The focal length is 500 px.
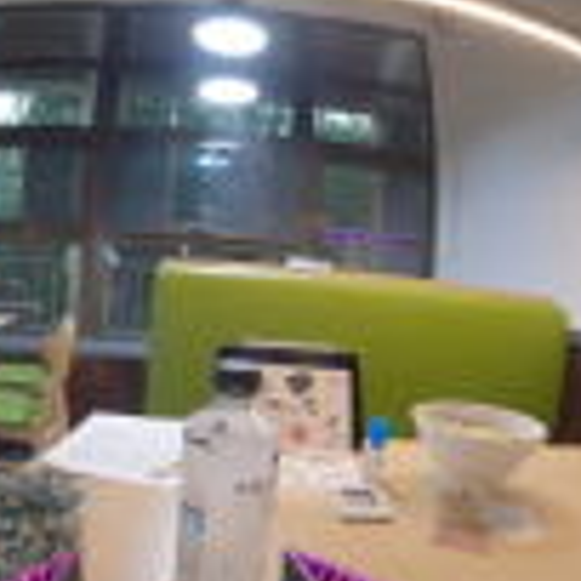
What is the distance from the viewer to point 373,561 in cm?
41.9

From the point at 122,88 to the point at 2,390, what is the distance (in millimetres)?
2030

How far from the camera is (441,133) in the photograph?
315.4 cm

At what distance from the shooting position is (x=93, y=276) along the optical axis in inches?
114.92

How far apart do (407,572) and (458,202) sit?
110.90 inches

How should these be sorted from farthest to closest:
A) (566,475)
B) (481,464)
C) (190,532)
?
(566,475) → (481,464) → (190,532)

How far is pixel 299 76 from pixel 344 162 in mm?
647

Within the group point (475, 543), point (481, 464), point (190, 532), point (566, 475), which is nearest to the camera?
point (190, 532)

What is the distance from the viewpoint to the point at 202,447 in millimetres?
272

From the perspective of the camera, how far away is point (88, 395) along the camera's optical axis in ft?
8.65

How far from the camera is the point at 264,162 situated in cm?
311.4

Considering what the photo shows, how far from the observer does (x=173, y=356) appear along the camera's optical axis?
1330mm

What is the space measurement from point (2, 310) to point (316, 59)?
2.66 m

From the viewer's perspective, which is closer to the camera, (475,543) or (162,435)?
(475,543)

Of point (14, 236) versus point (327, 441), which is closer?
point (327, 441)

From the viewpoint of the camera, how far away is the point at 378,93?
322.1 centimetres

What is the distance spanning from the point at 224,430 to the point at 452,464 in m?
0.43

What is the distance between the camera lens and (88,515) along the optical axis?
0.44 meters

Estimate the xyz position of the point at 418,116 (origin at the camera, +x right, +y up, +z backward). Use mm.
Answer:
(936, 1230, -3277)

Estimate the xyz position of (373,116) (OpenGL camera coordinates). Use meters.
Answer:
(0.595, 1.183, -3.216)

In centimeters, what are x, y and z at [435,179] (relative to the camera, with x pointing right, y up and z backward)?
(101.5, 77.7, -327.0)

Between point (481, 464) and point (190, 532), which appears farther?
point (481, 464)

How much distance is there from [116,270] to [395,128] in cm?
208.2
